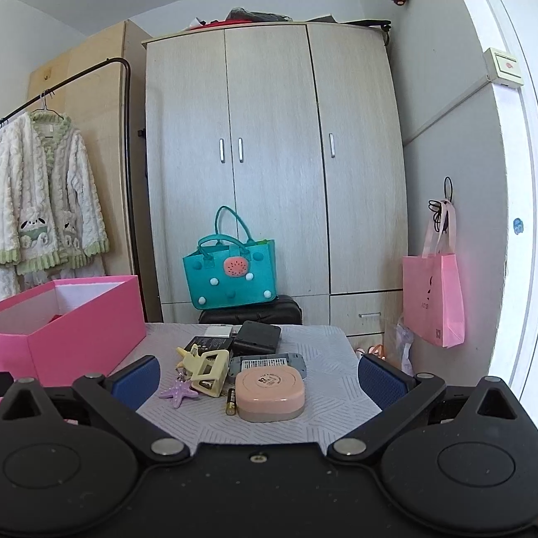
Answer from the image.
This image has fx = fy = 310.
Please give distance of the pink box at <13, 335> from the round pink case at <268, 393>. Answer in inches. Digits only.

10.4

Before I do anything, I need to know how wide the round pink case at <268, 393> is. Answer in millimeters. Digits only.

68

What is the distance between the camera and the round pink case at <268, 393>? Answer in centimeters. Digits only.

29.4

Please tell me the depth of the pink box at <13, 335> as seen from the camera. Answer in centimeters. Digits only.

23.0

